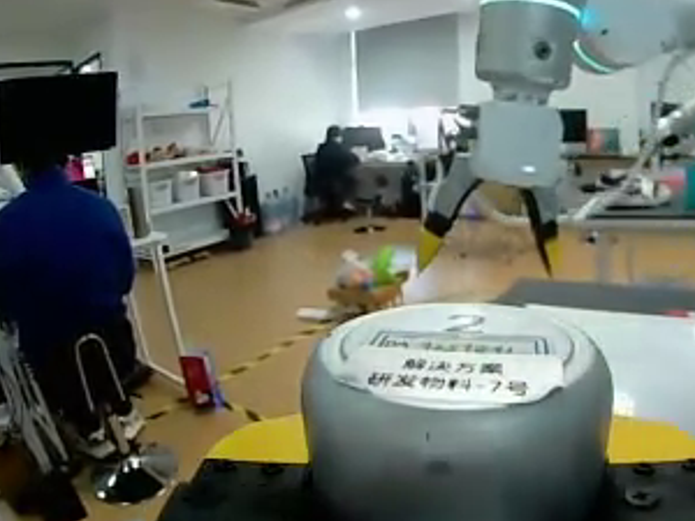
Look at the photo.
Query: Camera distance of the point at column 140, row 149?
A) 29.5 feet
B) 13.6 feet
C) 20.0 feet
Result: B
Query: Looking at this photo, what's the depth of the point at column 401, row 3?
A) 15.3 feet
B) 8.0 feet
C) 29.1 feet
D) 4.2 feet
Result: A
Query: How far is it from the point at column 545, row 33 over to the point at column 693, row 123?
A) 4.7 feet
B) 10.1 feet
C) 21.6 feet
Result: A
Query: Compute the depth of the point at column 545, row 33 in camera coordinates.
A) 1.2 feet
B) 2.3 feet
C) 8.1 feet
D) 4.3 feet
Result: A
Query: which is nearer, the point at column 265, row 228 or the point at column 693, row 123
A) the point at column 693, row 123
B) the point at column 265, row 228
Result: A
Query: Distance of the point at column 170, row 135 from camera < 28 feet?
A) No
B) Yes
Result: B
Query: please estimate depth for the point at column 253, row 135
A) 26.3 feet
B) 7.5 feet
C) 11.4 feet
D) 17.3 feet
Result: D
